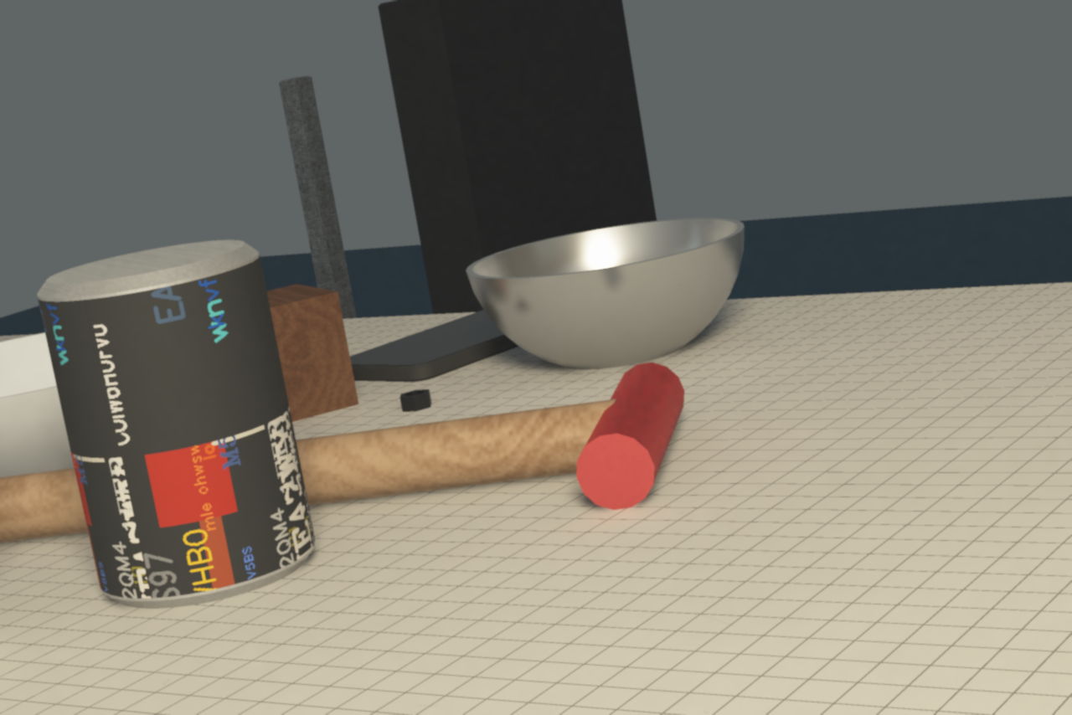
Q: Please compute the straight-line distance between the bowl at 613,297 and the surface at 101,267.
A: approx. 27.3 cm
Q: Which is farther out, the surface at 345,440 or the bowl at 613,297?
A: the bowl at 613,297
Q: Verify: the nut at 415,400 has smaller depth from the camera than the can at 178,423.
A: no
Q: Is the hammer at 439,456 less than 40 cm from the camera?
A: no
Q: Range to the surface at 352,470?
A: approx. 77.1 cm
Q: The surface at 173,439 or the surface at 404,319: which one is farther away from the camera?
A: the surface at 404,319
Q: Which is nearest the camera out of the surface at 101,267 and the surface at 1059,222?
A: the surface at 101,267
